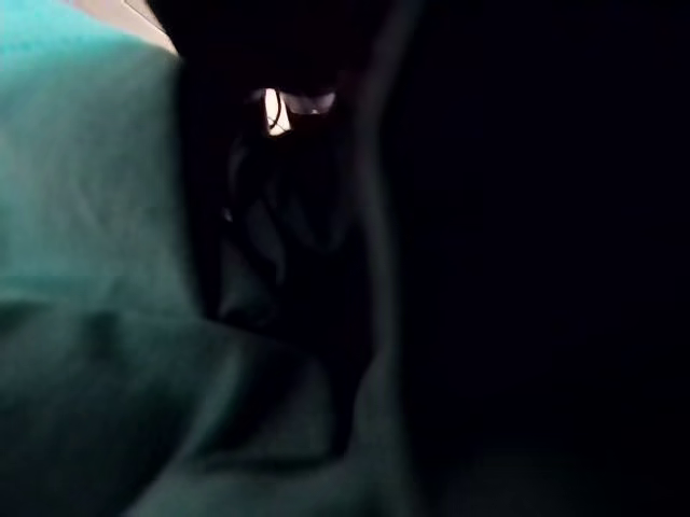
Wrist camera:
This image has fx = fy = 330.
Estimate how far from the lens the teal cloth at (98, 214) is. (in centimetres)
About 9.0 cm.
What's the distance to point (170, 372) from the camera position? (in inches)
About 3.0 in.
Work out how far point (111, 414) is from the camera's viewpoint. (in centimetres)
About 7.2 cm.
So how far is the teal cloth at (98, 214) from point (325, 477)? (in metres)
About 0.090 m.
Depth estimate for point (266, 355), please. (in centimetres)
About 7.5 cm.
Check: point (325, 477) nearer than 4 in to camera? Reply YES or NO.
YES.
